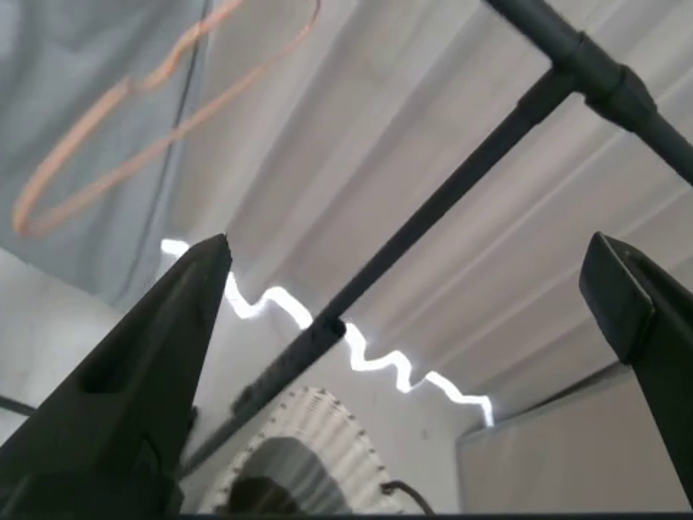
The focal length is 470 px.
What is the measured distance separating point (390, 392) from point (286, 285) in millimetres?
509

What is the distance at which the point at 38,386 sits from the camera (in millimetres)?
1024

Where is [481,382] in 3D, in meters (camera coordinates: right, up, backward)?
(0.474, -0.425, -1.619)

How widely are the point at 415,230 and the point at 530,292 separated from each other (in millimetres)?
936

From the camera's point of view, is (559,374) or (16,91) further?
(559,374)

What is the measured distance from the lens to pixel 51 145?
499mm

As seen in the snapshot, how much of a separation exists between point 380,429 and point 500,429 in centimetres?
40.5

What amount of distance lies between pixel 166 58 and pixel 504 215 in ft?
2.883

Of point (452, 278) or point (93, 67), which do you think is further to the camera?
point (452, 278)

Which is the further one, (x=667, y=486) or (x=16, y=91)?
(x=667, y=486)

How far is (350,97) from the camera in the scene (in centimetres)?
100.1

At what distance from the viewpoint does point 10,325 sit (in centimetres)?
106.2

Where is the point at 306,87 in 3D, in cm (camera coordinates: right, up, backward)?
(-8.1, 36.1, -98.8)

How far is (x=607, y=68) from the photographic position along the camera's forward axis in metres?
0.321

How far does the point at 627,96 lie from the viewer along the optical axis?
13.02 inches

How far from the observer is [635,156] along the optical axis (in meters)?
0.983

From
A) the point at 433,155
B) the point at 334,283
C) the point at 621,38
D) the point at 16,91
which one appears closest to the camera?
the point at 16,91

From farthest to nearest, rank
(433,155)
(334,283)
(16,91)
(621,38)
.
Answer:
1. (334,283)
2. (433,155)
3. (621,38)
4. (16,91)

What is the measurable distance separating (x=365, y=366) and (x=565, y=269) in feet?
2.297

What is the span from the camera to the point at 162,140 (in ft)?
1.891

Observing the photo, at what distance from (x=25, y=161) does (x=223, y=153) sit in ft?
2.126

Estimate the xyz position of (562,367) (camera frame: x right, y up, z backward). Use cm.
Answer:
(69.9, -34.7, -148.0)

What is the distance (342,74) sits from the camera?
0.970 metres
